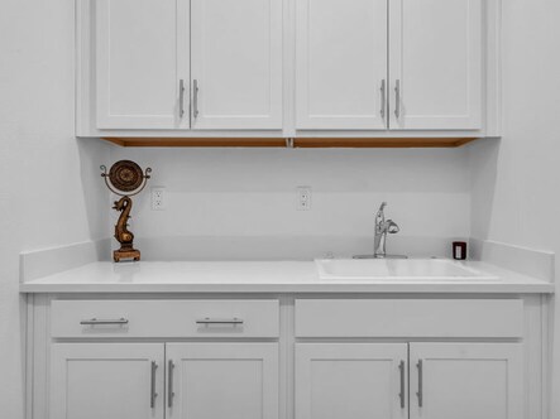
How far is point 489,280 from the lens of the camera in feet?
4.64

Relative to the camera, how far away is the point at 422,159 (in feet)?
6.67

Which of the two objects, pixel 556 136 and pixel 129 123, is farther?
pixel 129 123

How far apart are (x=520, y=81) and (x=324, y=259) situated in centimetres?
109

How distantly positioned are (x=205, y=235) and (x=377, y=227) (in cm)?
83

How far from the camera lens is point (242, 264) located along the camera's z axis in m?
1.88

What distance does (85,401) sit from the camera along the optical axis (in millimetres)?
1392

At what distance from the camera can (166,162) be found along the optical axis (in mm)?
2034

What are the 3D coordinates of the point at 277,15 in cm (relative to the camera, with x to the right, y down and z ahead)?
(-1, -80, 171)

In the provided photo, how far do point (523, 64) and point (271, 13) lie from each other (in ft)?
3.29

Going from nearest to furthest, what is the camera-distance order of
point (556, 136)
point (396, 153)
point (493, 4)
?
point (556, 136), point (493, 4), point (396, 153)

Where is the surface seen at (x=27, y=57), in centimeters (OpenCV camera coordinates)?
(-86, -52, 140)

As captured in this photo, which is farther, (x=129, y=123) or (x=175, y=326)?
(x=129, y=123)

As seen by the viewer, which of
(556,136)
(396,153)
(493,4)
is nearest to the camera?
(556,136)

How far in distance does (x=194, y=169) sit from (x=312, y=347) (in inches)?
41.7

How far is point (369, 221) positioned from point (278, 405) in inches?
38.6

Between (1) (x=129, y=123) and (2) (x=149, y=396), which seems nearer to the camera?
(2) (x=149, y=396)

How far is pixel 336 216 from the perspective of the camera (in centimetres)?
204

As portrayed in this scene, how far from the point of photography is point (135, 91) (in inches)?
67.6

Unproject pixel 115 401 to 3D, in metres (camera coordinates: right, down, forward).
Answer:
(-0.55, 0.64, 1.39)

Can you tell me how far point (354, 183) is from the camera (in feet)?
6.69

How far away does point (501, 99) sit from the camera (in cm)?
171

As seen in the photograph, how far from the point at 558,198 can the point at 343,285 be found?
2.49ft
